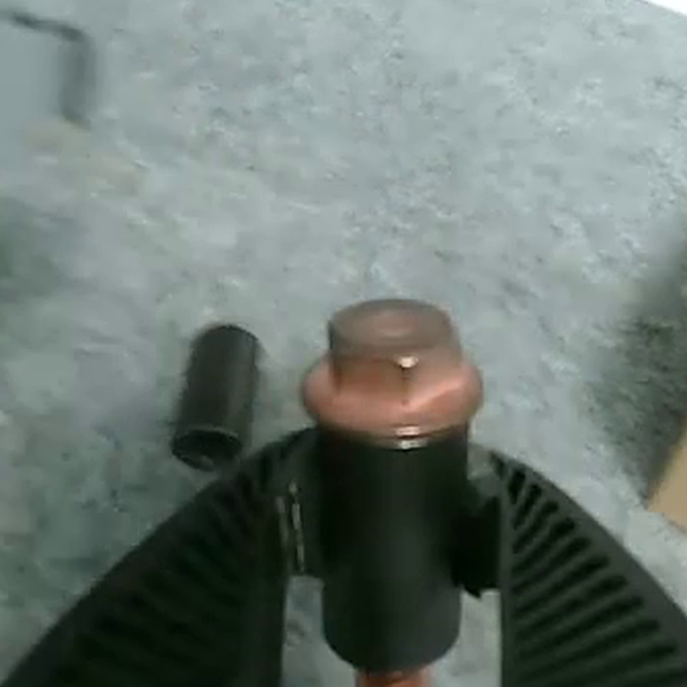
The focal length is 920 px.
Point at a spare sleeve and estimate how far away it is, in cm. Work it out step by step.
Location: (214, 394)
Opposite edges: (205, 470), (229, 325)
Size in pixels = √((229 - 205)² + (470 - 325)²) = 147 px
Real size ≈ 3.9 cm
Depth = focal length · real size / size in pixels = 920 · 3.9 / 147 = 24.4 cm
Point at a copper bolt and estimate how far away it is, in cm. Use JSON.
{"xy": [392, 370], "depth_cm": 9.5}
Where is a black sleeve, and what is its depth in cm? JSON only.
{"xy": [388, 540], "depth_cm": 10.3}
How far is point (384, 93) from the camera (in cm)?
35.7
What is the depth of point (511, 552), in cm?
10.3
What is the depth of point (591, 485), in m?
0.24
